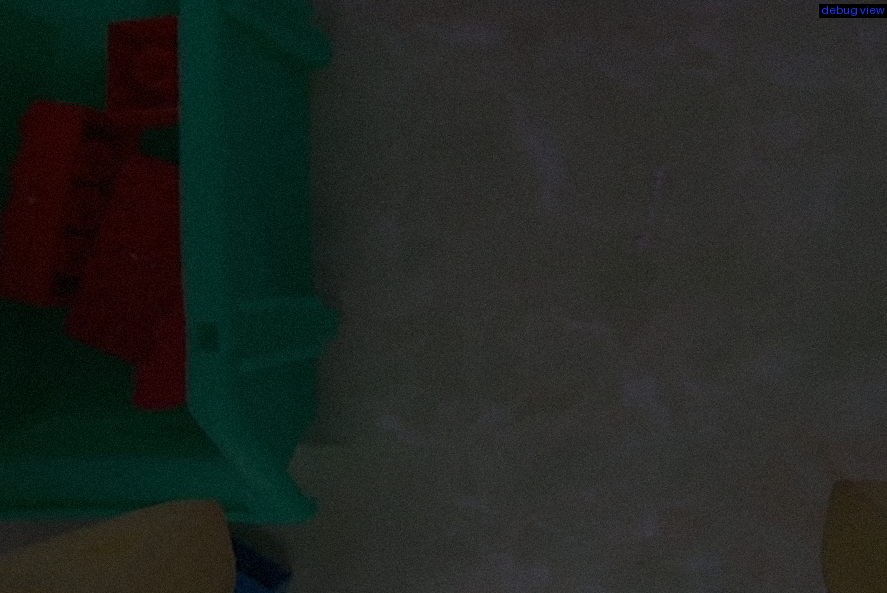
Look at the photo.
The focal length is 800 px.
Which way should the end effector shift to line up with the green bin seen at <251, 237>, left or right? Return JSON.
{"estimate": "left"}
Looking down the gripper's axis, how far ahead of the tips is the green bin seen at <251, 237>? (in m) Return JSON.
{"estimate_m": 0.119}
